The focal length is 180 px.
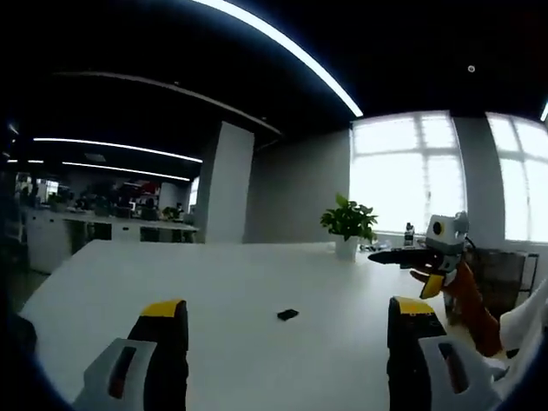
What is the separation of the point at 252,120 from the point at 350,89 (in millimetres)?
1688

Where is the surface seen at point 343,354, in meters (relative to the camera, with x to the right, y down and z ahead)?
(0.089, 0.194, 0.169)

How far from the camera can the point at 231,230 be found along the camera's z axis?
9.456 ft

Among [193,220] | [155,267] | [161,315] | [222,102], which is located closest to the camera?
[161,315]

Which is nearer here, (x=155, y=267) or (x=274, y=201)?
(x=155, y=267)

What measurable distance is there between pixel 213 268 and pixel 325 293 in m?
0.35

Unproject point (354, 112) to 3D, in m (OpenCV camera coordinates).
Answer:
(1.079, -1.288, 2.106)

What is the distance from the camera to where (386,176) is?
208.3 centimetres

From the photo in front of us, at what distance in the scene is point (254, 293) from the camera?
0.39 meters

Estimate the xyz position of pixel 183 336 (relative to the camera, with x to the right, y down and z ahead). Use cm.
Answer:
(-4.6, 6.4, 6.5)

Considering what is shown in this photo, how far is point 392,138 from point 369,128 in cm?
41.7

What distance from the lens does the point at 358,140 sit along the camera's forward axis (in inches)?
97.06

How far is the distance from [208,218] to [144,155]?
358.5cm

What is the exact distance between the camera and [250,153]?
3.14 metres

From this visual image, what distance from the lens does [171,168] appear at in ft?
15.73

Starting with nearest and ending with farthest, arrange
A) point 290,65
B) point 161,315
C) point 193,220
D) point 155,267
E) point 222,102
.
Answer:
1. point 161,315
2. point 155,267
3. point 290,65
4. point 222,102
5. point 193,220

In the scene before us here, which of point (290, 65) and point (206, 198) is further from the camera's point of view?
point (206, 198)

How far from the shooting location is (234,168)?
2925mm

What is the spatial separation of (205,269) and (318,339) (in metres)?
0.42

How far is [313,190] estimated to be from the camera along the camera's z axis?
2.88m

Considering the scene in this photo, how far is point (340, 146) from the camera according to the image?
2645mm

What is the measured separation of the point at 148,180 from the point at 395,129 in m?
5.79

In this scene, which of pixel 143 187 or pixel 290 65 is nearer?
pixel 290 65
